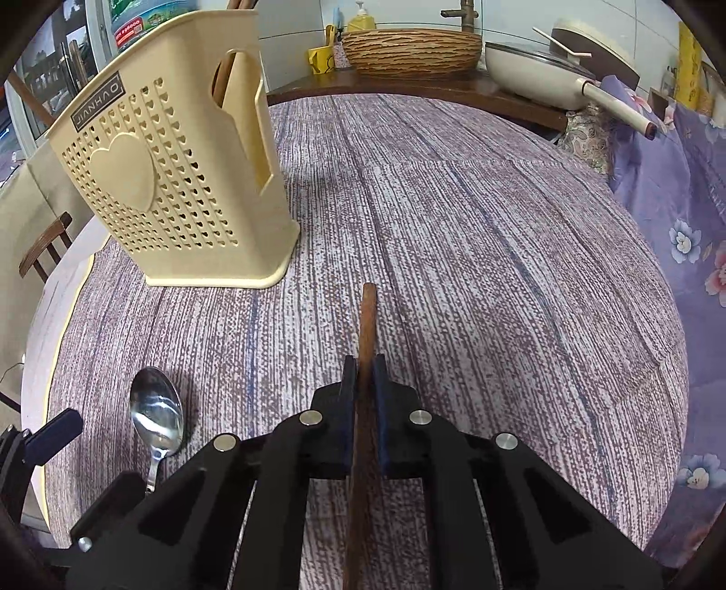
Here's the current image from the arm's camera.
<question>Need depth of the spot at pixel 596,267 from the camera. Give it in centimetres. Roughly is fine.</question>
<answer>15 centimetres</answer>
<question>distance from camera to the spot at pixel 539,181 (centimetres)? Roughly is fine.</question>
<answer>22 centimetres</answer>
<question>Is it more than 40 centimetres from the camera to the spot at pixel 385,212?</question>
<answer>No</answer>
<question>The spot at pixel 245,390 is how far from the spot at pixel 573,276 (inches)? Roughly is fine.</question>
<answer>8 inches</answer>
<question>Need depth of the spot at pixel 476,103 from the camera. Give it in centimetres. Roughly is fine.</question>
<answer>46 centimetres</answer>
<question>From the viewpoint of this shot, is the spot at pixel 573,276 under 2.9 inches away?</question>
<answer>No</answer>
